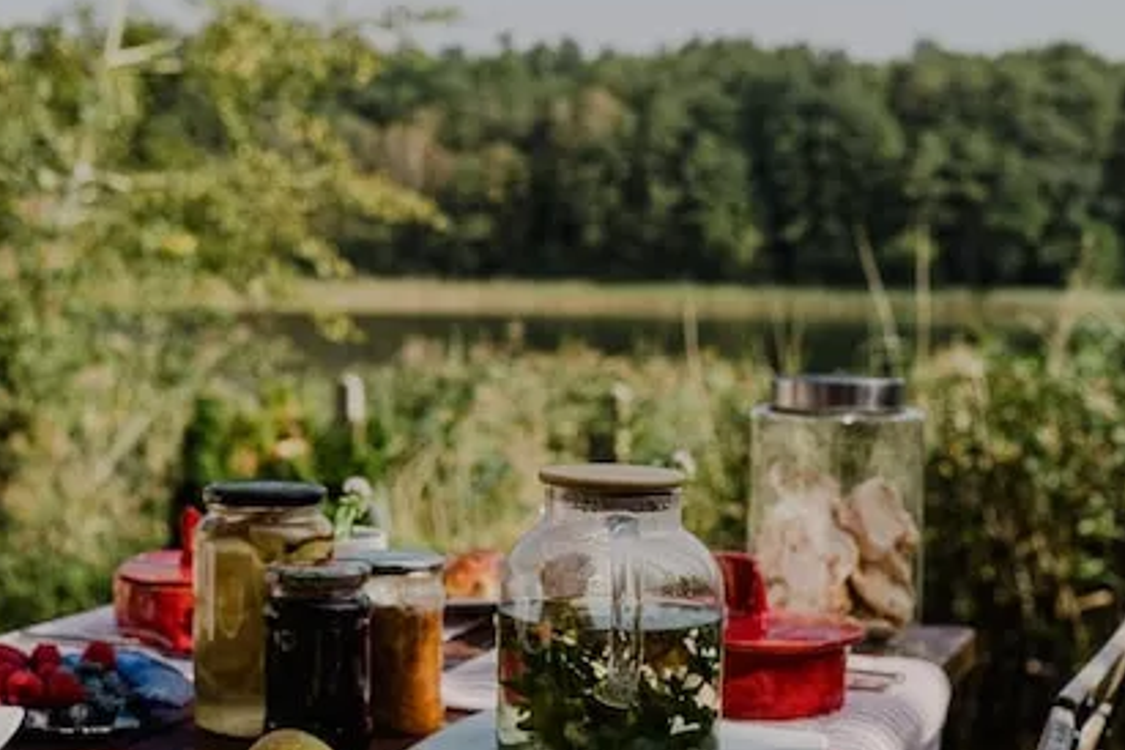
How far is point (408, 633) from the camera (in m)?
1.682
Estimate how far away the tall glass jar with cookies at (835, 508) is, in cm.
212.7
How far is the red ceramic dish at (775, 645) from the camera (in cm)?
169.5
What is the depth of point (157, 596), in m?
2.064
